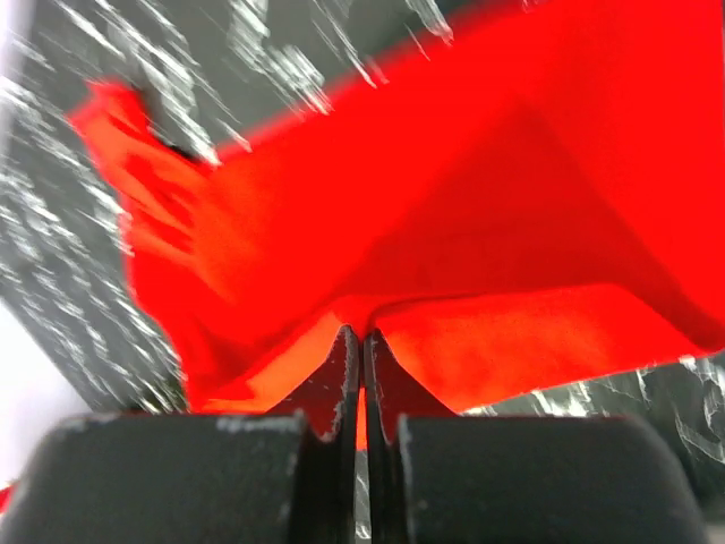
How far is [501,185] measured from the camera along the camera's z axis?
292 millimetres

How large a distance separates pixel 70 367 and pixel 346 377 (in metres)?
0.945

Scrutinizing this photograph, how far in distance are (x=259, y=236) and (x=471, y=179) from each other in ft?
0.704

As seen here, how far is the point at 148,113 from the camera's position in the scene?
0.433 metres

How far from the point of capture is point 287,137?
0.362 metres

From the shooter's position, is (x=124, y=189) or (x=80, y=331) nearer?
(x=124, y=189)

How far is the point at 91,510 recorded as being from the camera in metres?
0.030

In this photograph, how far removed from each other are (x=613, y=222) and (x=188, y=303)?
458 mm

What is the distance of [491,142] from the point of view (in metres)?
0.284

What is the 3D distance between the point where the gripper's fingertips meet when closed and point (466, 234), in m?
0.191

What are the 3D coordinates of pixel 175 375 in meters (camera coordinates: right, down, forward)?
(-0.276, 0.142, 0.635)

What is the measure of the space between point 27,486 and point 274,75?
36.0 centimetres

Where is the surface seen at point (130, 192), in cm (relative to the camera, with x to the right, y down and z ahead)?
(-25.7, -9.2, 48.0)

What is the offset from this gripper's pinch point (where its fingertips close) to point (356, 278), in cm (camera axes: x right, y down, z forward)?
(-0.8, -1.8, 23.7)

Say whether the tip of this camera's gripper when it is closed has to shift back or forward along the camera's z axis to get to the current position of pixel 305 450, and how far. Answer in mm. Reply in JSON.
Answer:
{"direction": "back", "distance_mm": 109}

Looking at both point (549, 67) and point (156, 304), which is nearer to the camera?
point (549, 67)

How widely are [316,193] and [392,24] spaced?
141 millimetres

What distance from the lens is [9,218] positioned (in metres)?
0.696

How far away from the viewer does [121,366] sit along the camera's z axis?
0.718 metres

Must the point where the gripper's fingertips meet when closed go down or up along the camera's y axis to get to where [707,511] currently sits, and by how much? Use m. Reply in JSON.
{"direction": "down", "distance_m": 0.149}

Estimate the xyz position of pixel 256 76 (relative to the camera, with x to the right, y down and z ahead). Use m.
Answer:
(-0.088, -0.160, 0.352)

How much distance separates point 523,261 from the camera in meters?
0.306

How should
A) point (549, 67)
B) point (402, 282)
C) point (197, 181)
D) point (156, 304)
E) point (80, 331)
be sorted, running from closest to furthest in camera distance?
1. point (549, 67)
2. point (402, 282)
3. point (197, 181)
4. point (156, 304)
5. point (80, 331)

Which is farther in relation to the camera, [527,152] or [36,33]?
[36,33]

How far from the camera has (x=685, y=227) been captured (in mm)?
249

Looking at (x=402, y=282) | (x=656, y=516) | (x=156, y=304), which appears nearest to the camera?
(x=656, y=516)

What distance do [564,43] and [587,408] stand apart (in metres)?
0.250
